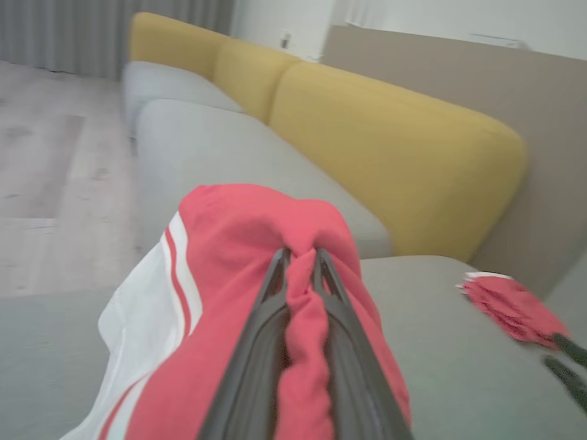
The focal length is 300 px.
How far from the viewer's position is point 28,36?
2570mm

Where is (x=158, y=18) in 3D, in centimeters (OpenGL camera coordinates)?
(-101.5, 152.3, -229.2)

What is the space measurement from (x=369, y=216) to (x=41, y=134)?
1.689 meters

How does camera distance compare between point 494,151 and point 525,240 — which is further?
point 525,240

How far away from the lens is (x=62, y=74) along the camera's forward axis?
265.8 centimetres

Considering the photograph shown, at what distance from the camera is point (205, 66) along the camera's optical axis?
8.121 ft

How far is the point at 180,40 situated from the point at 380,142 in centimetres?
214.3

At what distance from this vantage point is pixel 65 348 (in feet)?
0.882

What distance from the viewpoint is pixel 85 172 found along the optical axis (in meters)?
1.311

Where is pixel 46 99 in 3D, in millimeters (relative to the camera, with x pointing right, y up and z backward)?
(-1643, 801, -1991)

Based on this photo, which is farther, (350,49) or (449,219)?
(350,49)

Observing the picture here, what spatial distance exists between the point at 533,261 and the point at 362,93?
2.460ft

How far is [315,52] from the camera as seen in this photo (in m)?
1.843

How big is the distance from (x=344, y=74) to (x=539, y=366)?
112.9cm

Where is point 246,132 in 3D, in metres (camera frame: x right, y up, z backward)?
(-0.178, 0.335, -1.173)

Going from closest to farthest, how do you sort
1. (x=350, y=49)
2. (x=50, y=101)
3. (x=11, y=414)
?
(x=11, y=414), (x=350, y=49), (x=50, y=101)

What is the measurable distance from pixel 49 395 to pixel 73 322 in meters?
0.082

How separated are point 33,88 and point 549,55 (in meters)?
2.926

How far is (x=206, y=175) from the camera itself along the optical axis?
2.454 feet

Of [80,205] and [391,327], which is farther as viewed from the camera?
[80,205]

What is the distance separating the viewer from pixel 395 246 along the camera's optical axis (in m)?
0.861

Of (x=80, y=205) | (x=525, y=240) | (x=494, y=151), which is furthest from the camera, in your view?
(x=80, y=205)

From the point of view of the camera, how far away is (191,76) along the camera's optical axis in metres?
2.057
